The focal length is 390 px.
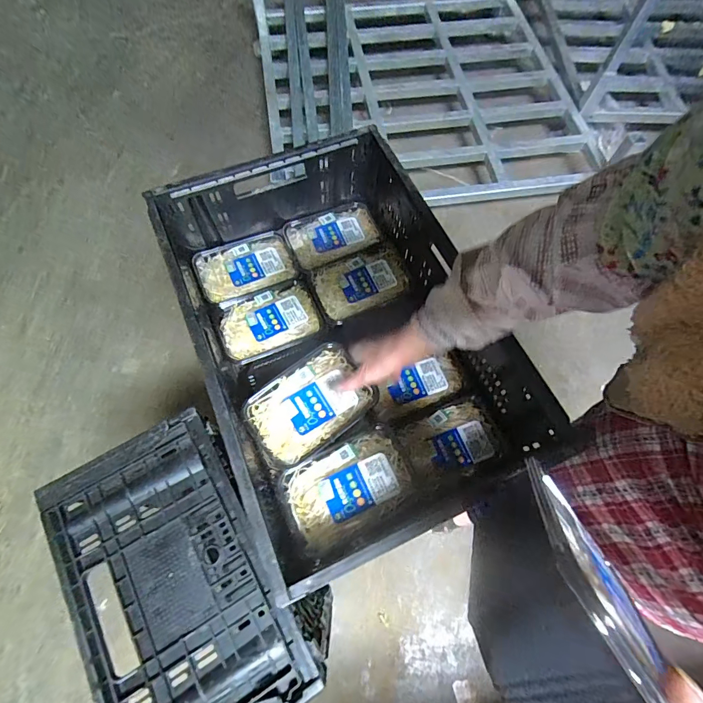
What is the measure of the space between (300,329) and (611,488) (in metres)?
0.52

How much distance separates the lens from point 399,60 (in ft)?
5.54

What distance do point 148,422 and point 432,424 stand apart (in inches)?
34.65

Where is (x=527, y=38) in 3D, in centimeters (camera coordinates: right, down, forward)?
(76.8, -137.2, 171.0)

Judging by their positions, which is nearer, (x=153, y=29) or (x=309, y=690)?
(x=309, y=690)

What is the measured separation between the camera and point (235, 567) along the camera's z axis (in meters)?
0.52

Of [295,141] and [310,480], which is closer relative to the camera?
[310,480]

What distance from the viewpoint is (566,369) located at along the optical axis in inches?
49.16

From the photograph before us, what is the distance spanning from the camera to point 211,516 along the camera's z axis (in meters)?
0.55

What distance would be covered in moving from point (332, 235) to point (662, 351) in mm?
606

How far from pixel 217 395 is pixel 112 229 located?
54.02 inches

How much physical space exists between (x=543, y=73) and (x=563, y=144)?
16.09 inches

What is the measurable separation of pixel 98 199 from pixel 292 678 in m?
1.79

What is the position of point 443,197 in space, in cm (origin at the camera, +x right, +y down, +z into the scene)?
(32.1, -53.8, 136.9)

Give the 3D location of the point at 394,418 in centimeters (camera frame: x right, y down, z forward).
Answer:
(7.0, 10.9, 63.9)

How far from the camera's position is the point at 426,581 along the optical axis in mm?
1071

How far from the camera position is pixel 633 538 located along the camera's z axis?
20.24 inches

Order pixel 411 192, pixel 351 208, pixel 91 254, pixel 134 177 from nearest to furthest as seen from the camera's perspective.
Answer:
pixel 411 192 < pixel 351 208 < pixel 91 254 < pixel 134 177

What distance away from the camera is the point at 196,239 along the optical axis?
0.73 m

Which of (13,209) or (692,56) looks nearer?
(13,209)

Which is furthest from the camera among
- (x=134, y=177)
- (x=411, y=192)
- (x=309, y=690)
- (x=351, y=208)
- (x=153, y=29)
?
(x=153, y=29)

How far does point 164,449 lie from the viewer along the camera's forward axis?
1.899 ft

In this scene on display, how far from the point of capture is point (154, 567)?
523mm
